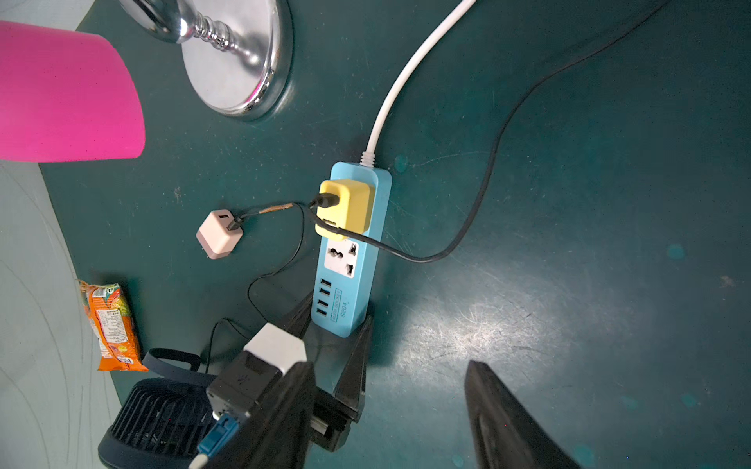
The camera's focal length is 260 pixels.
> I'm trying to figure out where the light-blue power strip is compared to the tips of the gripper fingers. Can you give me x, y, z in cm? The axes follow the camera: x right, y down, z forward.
(-4.0, 0.8, 16.2)
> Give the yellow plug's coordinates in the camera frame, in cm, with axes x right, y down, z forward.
(-2.5, -1.0, 20.6)
